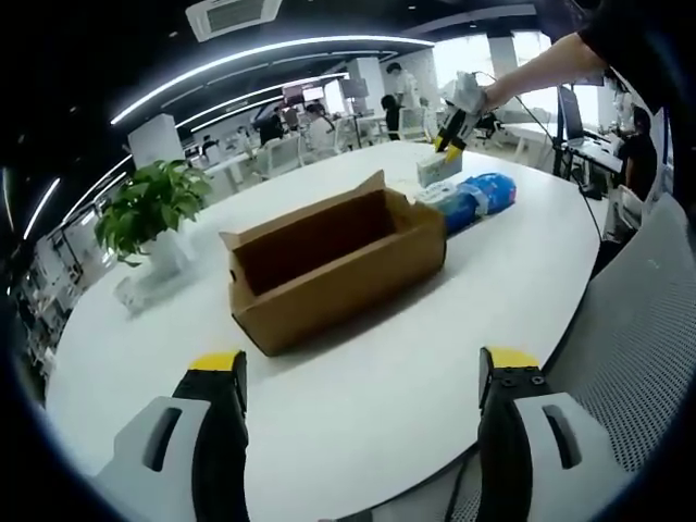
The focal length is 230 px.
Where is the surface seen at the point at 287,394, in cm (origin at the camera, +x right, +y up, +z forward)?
(-8.0, -16.1, 21.9)

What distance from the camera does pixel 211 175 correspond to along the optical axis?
2.539 metres

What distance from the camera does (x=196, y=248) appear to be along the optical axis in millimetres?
591

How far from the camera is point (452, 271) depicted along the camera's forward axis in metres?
0.328

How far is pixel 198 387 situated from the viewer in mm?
65

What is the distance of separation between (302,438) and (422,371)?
0.147m

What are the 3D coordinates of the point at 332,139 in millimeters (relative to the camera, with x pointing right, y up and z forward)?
(-309, 1388, 2582)

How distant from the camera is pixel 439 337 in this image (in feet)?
0.808

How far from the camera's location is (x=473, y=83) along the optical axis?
288 millimetres

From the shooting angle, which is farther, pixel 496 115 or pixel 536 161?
pixel 496 115

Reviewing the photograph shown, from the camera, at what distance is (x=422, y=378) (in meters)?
0.210

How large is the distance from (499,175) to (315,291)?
0.482 metres

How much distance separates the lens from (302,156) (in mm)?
2672

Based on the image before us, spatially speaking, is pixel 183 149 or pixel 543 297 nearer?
pixel 543 297

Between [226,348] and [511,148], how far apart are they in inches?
199.74

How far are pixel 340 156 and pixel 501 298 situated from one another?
1060 millimetres

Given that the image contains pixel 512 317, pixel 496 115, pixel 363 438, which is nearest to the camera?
pixel 363 438

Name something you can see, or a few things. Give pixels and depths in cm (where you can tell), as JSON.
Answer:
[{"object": "slim white printed pack", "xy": [440, 169], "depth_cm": 45.7}, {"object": "potted plant", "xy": [152, 207]}, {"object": "brown cardboard shoe box", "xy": [337, 256]}, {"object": "grey mesh chair", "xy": [631, 327]}]
